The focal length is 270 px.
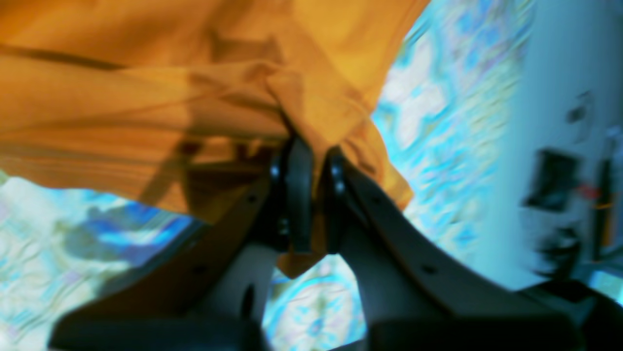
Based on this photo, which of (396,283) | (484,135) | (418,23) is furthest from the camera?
(484,135)

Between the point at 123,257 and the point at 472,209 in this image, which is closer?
the point at 123,257

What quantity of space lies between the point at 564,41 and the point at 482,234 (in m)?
0.27

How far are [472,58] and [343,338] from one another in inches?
11.14

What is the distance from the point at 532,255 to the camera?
1.309ft

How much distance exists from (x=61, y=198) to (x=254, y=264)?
11.2cm

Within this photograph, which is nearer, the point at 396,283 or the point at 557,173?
the point at 396,283

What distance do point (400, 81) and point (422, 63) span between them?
28 millimetres

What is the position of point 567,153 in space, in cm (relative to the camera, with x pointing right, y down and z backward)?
(38.6, -3.4, -39.5)

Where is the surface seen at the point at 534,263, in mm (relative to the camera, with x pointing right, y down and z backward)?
(347, 134, -408)

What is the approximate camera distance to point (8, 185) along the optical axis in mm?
114

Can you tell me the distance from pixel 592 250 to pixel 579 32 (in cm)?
42.8

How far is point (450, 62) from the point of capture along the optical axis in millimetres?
235

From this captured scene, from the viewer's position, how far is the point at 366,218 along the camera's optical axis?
0.08m

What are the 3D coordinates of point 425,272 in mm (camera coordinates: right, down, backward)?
(25, 21, -57)

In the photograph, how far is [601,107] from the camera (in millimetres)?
434

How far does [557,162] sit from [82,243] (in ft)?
1.77

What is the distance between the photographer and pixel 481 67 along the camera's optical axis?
0.843 feet

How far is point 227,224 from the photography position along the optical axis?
0.241ft

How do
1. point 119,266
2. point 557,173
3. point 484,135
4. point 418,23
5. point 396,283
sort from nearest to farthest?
point 396,283 → point 119,266 → point 418,23 → point 484,135 → point 557,173

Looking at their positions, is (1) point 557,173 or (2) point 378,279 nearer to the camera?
(2) point 378,279

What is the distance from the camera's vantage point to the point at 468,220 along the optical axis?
299mm

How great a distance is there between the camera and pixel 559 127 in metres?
0.37
